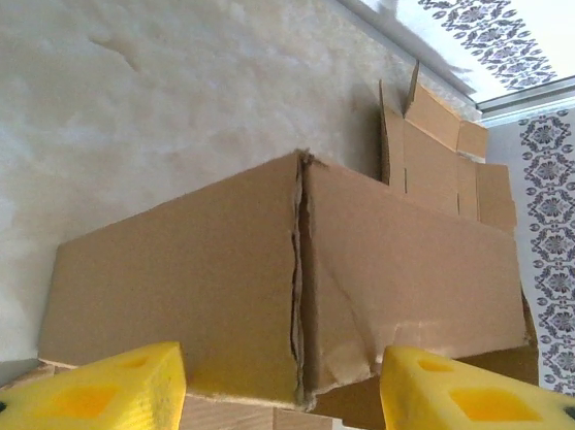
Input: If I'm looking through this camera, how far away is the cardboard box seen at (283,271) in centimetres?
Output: 9.0
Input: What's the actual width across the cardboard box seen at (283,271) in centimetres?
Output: 5.7
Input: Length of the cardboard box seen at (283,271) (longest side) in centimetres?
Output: 19.6
